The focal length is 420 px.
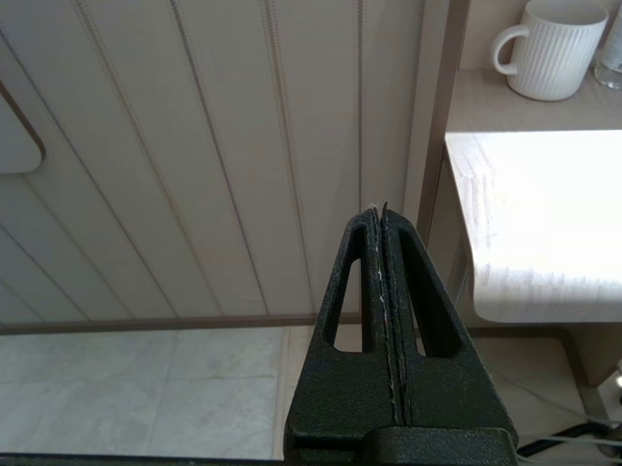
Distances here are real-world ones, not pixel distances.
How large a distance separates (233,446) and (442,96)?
32.93 inches

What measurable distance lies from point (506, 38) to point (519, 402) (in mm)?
830

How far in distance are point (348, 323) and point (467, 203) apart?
78.0 cm

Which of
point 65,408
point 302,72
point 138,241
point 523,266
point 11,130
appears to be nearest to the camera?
point 523,266

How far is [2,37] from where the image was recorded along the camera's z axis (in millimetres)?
602

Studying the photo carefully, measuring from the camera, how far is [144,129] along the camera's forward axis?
0.69 metres

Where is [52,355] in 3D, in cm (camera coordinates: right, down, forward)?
(-67.0, 32.0, 114.8)

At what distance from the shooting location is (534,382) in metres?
0.97

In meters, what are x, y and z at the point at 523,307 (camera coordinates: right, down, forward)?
(0.183, 0.064, 0.353)

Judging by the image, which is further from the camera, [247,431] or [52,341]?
[52,341]

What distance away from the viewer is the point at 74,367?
1111 mm

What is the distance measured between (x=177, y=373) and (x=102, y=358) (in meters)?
0.22

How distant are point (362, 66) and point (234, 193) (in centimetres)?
32.7

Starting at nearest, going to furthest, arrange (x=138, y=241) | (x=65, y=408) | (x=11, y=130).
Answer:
(x=11, y=130) → (x=138, y=241) → (x=65, y=408)

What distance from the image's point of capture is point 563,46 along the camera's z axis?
17.62 inches

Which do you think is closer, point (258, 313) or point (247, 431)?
point (247, 431)

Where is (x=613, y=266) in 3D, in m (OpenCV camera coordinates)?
(0.257, 0.029, 0.341)

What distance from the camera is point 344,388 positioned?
0.08 metres

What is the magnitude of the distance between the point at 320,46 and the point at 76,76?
35.3 cm

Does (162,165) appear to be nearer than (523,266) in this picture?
No

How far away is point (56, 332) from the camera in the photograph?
117.6cm

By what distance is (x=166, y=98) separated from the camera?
653 millimetres

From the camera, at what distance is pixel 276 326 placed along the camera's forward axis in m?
1.10
